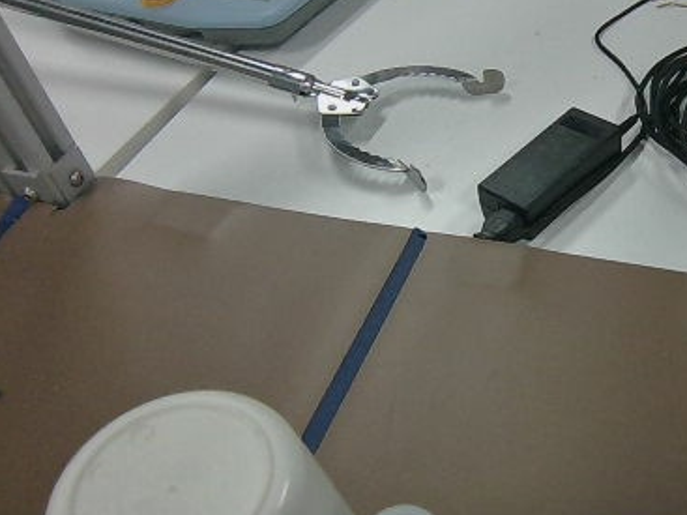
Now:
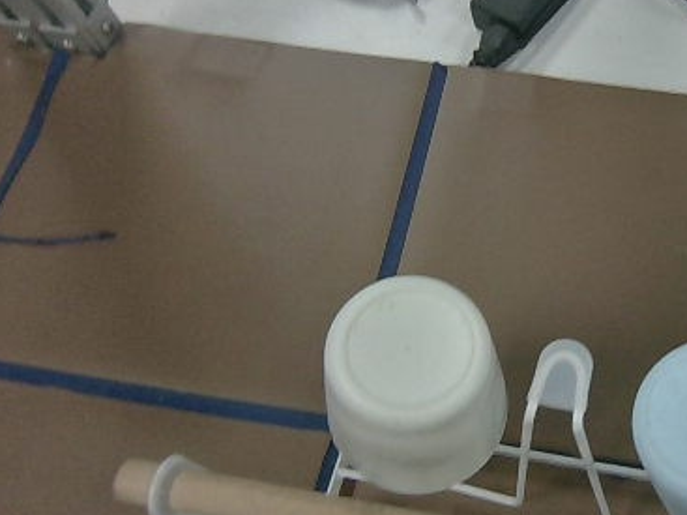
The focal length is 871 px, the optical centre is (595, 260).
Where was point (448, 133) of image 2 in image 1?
[413, 302]
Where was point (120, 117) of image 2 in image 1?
[61, 266]
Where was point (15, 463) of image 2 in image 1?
out of view
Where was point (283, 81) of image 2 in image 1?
[246, 239]
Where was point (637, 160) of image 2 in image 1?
[633, 342]
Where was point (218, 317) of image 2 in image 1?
hidden
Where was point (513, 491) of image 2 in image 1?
out of view
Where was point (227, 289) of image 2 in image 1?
hidden
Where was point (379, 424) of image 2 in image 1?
out of view
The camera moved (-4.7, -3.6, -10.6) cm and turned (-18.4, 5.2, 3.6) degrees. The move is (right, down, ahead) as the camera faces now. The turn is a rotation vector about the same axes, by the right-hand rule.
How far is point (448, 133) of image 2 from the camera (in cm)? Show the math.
Match in image 1: (413, 302)
Lens distortion: small
Without the rotation = (413, 302) rotated by (18.4, -5.2, -3.6) degrees = (314, 29)
Shift in x = 314 - 448 = -134 px
Pixels from centre = 314 - 595 = -281 px
Depth = (focal length * move right - pixels from centre * move ahead) / shift = (871 * (-4.7) - (-281) * (-10.6)) / (-134) = (-4093.7 - 2978.6) / (-134) = -7072.3 / (-134) = 52.8 cm
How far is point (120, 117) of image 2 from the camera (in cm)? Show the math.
Match in image 1: (61, 266)
Lens distortion: small
Without the rotation = (61, 266) rotated by (18.4, -5.2, -3.6) degrees = (-91, 9)
Shift in x = -91 - 120 = -211 px
Pixels from centre = -91 - 595 = -686 px
Depth = (focal length * move right - pixels from centre * move ahead) / shift = (871 * (-4.7) - (-686) * (-10.6)) / (-211) = (-4093.7 - 7271.6) / (-211) = -11365.3 / (-211) = 53.9 cm
